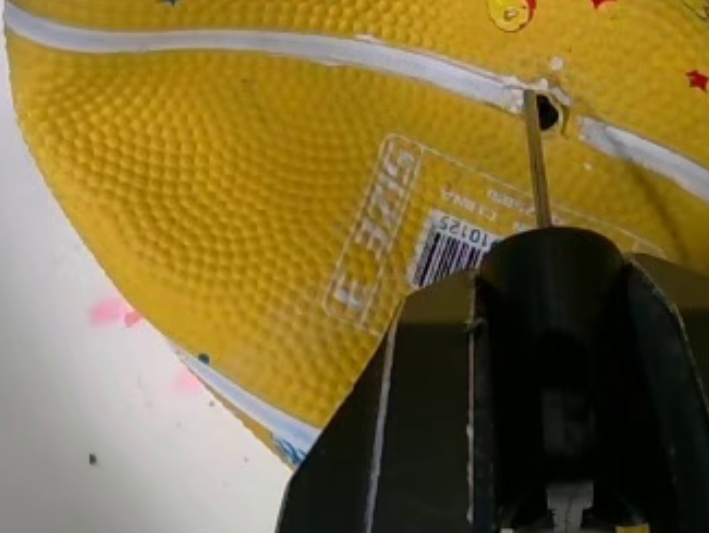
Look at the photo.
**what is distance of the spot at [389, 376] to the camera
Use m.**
0.075 metres

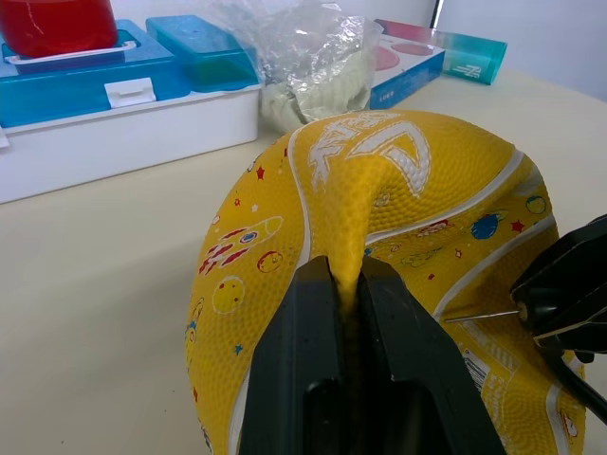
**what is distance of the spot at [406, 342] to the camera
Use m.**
0.063 metres

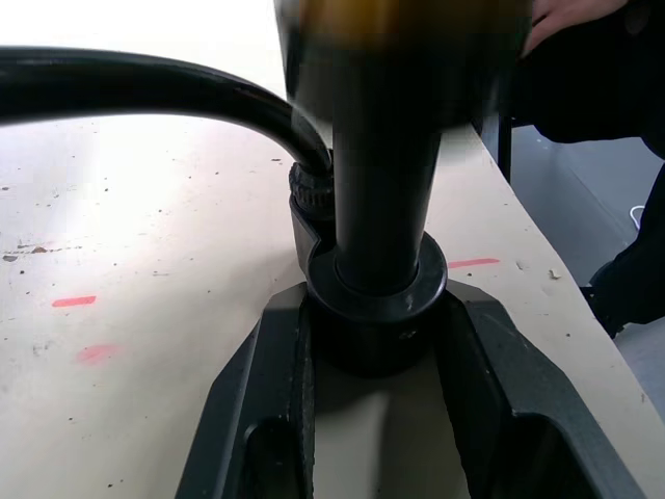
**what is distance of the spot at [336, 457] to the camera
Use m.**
0.079 metres

